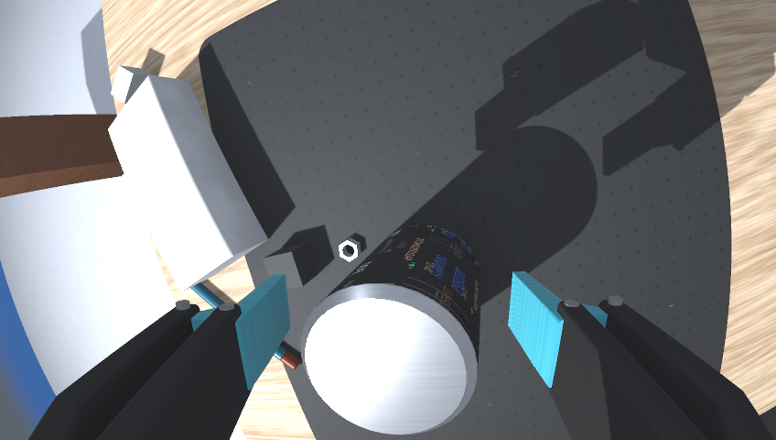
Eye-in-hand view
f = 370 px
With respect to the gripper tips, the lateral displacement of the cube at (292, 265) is 6.9 centimetres left.
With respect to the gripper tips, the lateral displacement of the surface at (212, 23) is 14.7 centimetres left.
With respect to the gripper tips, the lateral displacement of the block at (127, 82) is 22.7 centimetres left.
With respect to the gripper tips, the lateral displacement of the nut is 3.6 centimetres left.
